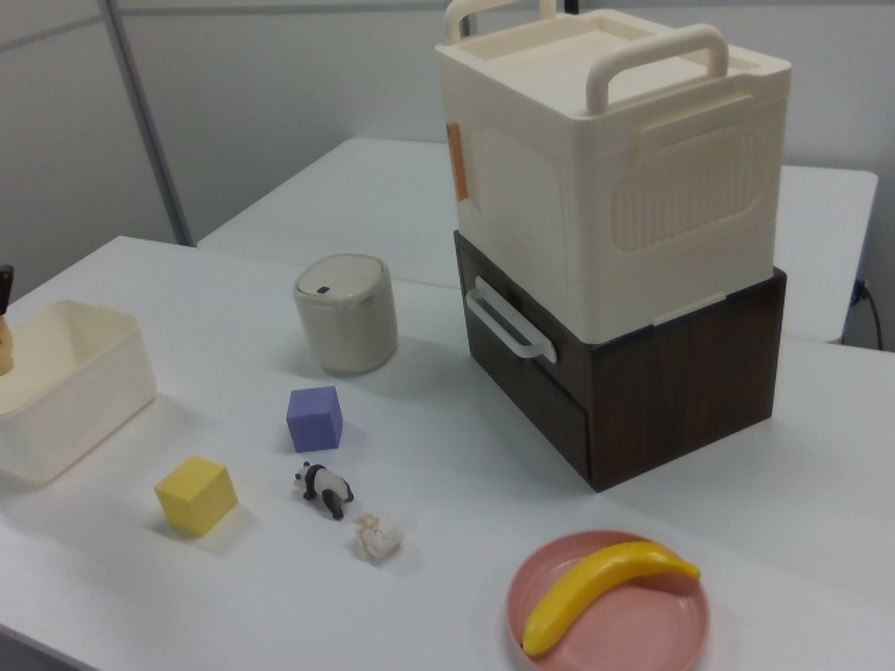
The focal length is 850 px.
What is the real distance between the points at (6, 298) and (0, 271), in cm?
3.4
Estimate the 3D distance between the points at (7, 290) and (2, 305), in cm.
2.2
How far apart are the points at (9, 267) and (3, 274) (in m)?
0.02
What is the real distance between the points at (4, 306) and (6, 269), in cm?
4.8
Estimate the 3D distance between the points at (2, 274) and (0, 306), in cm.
4.1
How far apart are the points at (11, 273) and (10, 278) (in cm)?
0.8
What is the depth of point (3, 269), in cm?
106.0
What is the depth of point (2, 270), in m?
1.06
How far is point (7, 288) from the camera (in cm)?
106.1
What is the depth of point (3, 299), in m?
1.06
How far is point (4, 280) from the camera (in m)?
1.06
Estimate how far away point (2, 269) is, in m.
1.06
